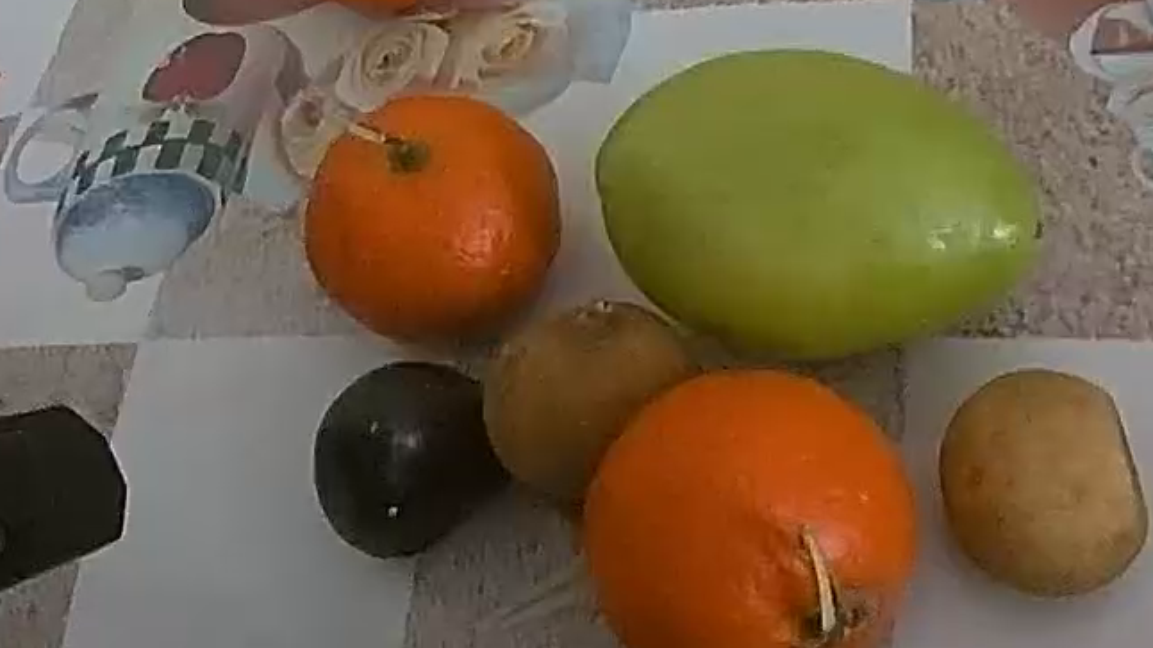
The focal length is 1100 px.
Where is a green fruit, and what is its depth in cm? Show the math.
Location: (805, 206)
Edge pixels: (614, 248), (1007, 150)
Apparent span = sqrt((1007 - 614)^2 + (248 - 150)^2) = 405 px
True span: about 4.9 cm
Depth = focal length * true span / apparent span = 1100 * 4.9 / 405 = 13.3 cm
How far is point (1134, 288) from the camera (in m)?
0.142
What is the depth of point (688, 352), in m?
0.139
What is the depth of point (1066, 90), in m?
0.154
